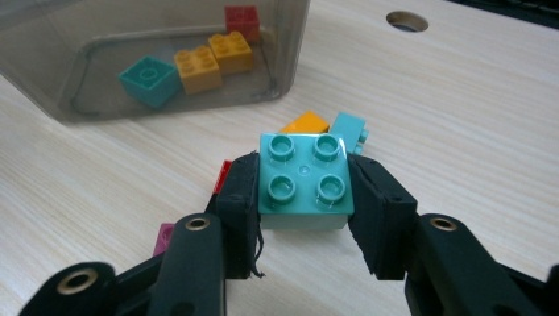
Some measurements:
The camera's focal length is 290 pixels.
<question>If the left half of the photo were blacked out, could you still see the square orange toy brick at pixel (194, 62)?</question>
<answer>no</answer>
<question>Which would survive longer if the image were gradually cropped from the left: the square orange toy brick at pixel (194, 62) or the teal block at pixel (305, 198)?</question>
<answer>the teal block</answer>
